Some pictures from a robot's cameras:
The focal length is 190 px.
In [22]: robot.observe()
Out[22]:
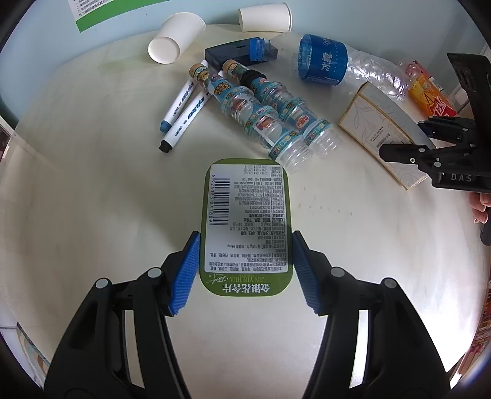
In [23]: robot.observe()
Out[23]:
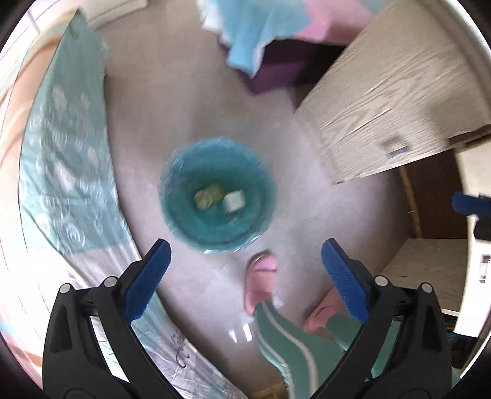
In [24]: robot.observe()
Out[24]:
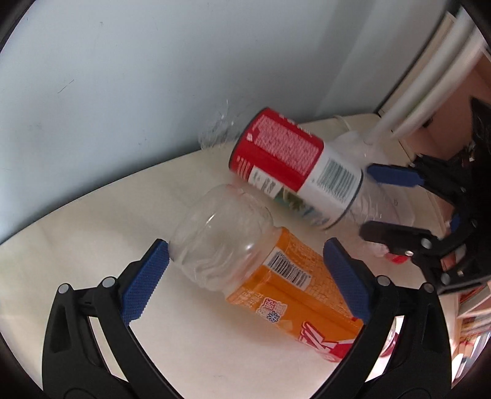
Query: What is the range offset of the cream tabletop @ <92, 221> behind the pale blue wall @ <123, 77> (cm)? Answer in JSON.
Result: {"result_cm": 4}
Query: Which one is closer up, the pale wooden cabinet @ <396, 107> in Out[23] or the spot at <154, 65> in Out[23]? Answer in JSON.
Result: {"result": "pale wooden cabinet @ <396, 107> in Out[23]"}
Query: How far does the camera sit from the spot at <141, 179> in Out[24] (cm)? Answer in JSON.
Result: {"result_cm": 16}
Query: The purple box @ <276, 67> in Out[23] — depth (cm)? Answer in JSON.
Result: {"result_cm": 54}
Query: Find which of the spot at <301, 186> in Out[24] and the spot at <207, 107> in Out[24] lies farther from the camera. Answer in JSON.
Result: {"result": "spot at <207, 107> in Out[24]"}
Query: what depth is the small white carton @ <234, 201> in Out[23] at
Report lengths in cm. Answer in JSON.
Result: {"result_cm": 54}
